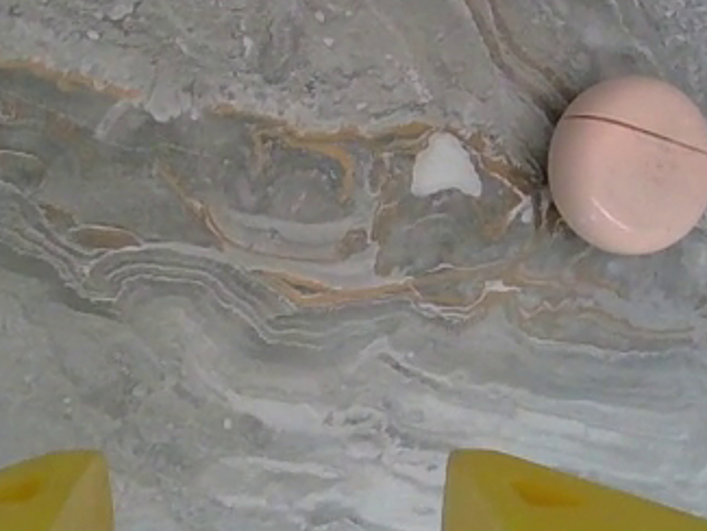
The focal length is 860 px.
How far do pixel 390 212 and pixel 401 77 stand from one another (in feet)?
0.120

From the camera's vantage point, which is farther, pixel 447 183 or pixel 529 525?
pixel 447 183

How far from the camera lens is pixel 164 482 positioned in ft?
0.712

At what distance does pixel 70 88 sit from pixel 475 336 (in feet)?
0.422

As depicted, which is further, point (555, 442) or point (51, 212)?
point (555, 442)

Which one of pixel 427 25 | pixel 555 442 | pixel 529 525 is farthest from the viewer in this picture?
pixel 555 442

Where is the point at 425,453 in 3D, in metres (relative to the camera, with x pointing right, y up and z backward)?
(0.019, -0.051, -0.245)

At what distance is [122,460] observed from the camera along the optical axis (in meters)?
0.212

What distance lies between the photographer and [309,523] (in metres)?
0.234

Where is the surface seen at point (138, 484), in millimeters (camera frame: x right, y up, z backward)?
(-54, -54, -215)

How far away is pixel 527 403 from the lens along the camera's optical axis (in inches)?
10.07

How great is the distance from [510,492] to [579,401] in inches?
7.33

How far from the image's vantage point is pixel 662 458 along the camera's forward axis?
0.906 ft

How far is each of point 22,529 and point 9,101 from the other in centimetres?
14.5

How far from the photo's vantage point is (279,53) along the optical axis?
0.216m

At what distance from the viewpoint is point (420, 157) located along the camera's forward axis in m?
0.235

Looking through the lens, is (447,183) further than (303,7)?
Yes

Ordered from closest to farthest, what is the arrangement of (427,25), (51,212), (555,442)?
(51,212)
(427,25)
(555,442)

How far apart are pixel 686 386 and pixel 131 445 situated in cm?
16.9

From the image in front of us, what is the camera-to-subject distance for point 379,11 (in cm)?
22.6

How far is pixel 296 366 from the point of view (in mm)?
227

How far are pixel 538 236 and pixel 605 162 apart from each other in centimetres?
3.0

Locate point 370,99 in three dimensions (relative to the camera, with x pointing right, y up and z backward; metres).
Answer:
(0.004, 0.045, -0.227)
